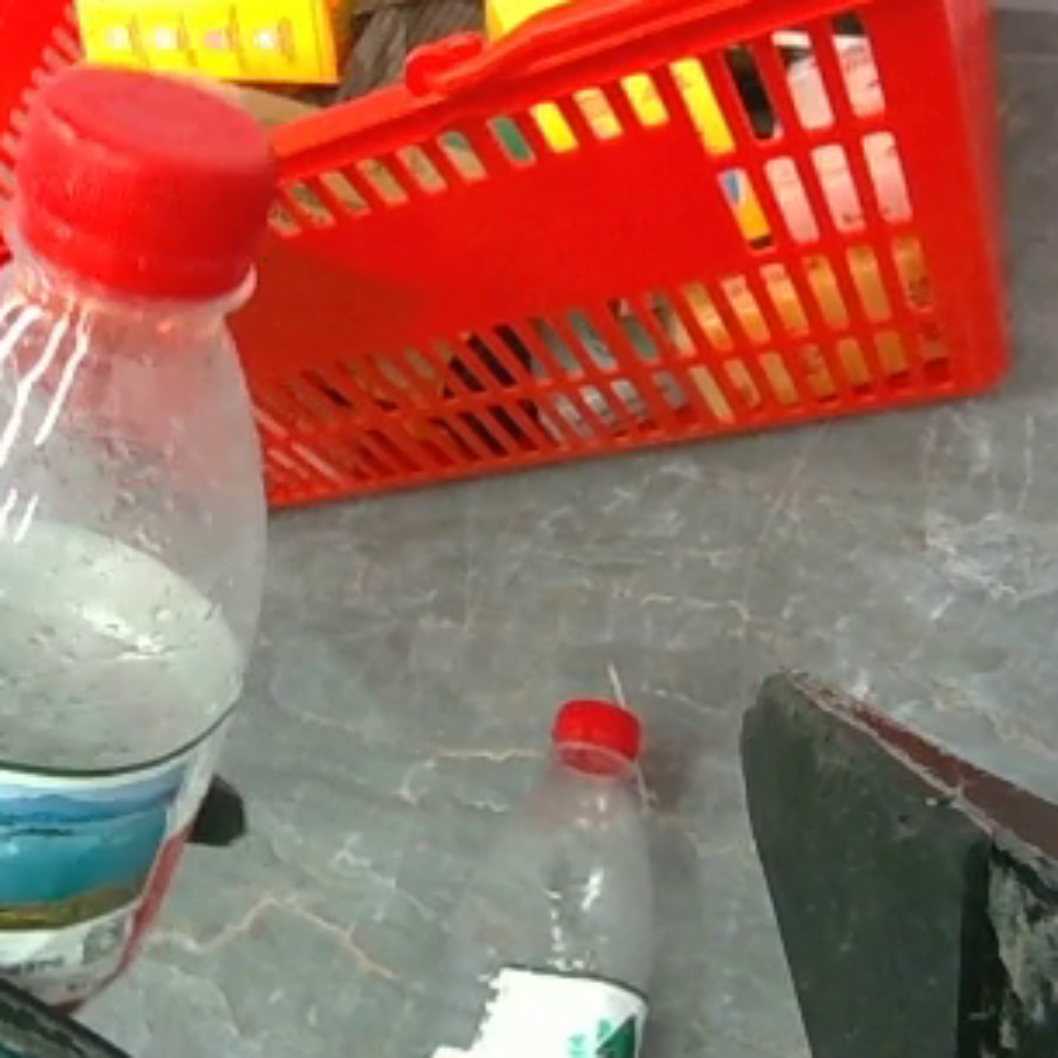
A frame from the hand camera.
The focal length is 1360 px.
Checking the red basket at [560, 248] against the bottle at [50, 515], the one with less depth is the bottle.
The physical width of the red cap at [143, 171] comes out to 3.0 centimetres.
